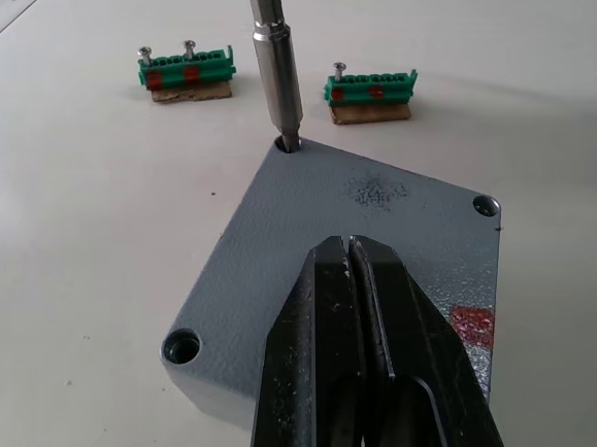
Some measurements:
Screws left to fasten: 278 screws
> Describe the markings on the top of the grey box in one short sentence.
It has a patch of dark speckles and a red mark near one edge.
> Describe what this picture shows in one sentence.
A metal screwdriver-like tip reaches into a corner hole of a grey box on a pale surface, with black gripper fingers in front and two green connector-like parts holding screws behind.
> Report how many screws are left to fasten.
278 screws
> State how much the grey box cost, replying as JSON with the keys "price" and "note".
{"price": null, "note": "The price can't be told from the photo."}
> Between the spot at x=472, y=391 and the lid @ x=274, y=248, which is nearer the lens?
That's the spot at x=472, y=391.
